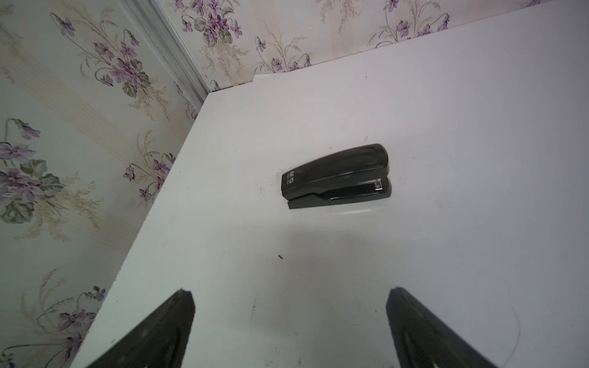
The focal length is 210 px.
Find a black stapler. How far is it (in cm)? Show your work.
Location: (335, 176)
Endpoints: (281, 186), (389, 169)
Size in the image = √((389 − 281)² + (186 − 169)²) = 109 px
Physical size ≈ 10.0 cm
Distance = focal length × physical size / size in the image = 210 × 10.0 / 109 = 19.3 cm
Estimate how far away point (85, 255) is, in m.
0.272
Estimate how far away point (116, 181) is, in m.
0.317
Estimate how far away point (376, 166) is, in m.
0.173
